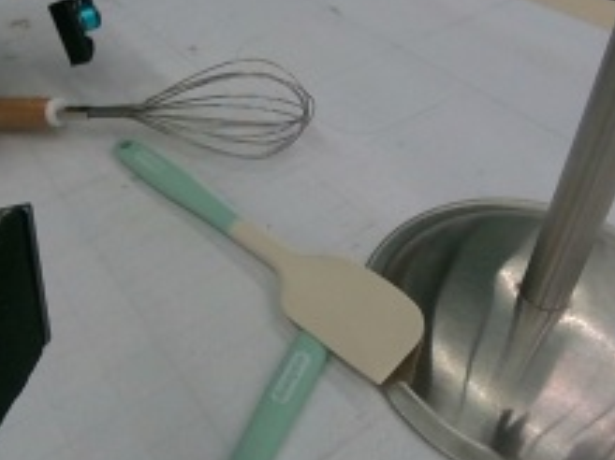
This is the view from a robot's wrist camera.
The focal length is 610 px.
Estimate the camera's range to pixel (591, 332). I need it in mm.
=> approx. 252 mm
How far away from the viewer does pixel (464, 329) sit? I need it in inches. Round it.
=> approx. 10 in
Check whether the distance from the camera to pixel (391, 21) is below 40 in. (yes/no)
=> yes
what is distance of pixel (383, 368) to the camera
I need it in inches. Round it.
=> approx. 9 in
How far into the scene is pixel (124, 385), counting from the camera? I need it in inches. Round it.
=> approx. 10 in
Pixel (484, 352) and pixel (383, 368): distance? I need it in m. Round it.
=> approx. 0.04 m
